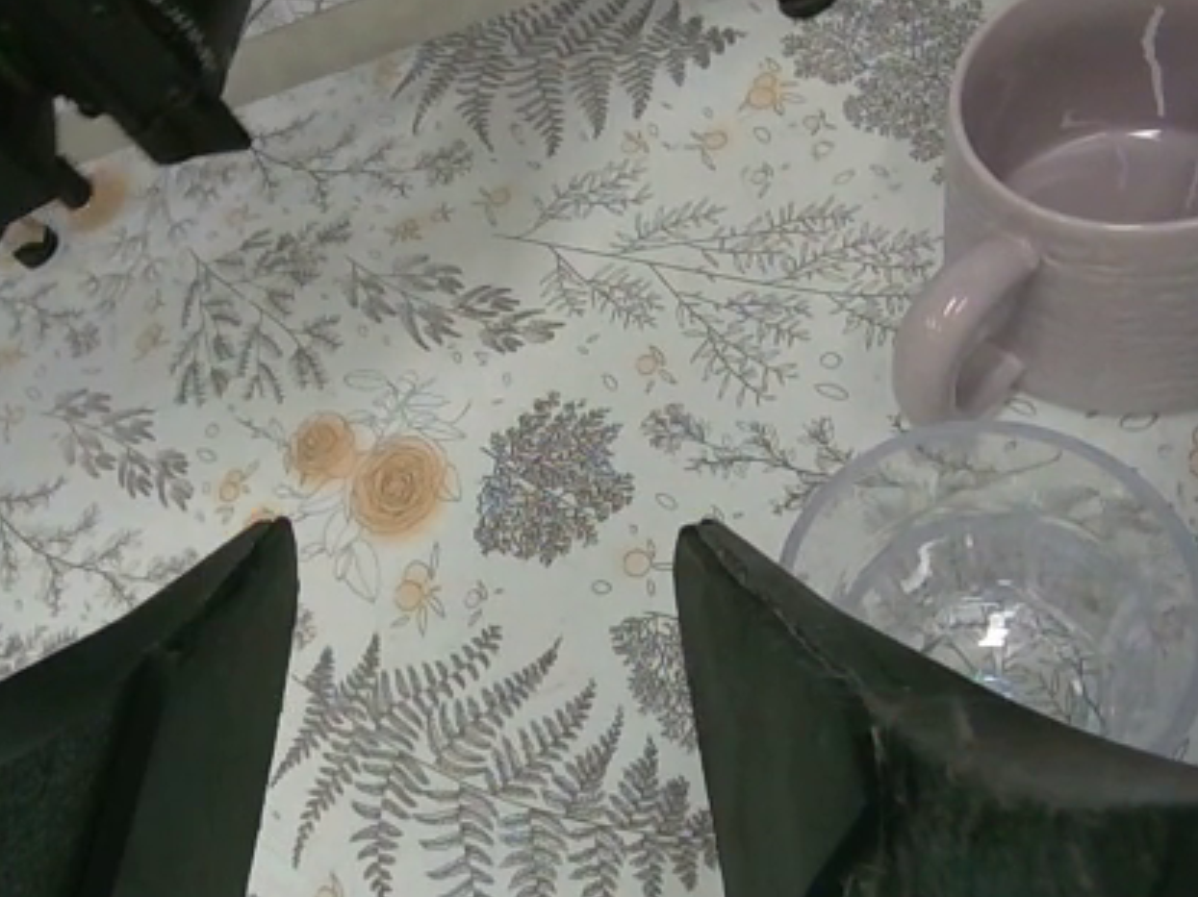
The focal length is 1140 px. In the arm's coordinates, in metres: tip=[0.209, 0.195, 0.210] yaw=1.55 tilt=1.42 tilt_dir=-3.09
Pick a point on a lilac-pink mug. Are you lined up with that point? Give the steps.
Lilac-pink mug: pixel (1164, 116)
Spot straight below the gripper: (796, 817)
Gap right in the image ≈ 0.137 m
Gap up in the image ≈ 0.178 m
Image right, in the arm's axes = (cos(yaw), sin(yaw)) = (cos(1.55), sin(1.55)) = (0.021, 1.000)
Image up, in the arm's axes = (-sin(yaw), cos(yaw)) = (-1.000, 0.021)
Move = gap right × image right + gap up × image up = 0.137 × (0.021, 1.000) + 0.178 × (-1.000, 0.021) = (-0.175, 0.141) m
Goal = tip + move = (0.209, 0.195) + (-0.175, 0.141) = (0.034, 0.336) m
Length of the move = √((-0.175)² + 0.141²) = 0.225 m
Lined up (within 0.02 m)? 0.225 ≥ 0.02, so no
